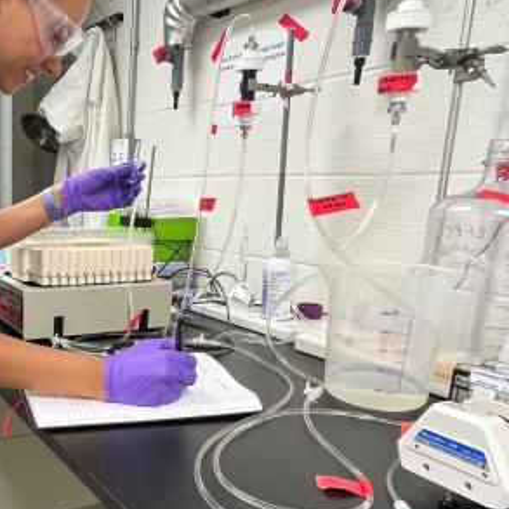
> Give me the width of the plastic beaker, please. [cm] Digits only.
14.3
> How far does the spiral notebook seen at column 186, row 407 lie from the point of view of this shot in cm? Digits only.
85.2
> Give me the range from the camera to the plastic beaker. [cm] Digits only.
93.5
